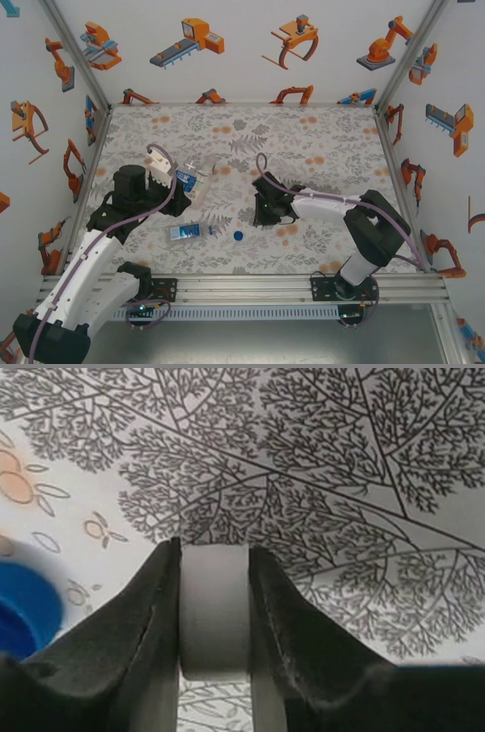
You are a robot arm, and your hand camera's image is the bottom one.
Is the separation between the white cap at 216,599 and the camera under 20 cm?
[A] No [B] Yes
B
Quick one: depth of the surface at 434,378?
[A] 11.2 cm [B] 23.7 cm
A
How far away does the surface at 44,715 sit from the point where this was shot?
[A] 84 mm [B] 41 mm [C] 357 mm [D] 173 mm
B
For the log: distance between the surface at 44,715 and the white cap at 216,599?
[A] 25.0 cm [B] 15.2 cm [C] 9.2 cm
C
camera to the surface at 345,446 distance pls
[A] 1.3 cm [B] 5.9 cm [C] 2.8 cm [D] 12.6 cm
D
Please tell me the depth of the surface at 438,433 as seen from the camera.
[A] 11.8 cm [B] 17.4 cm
A
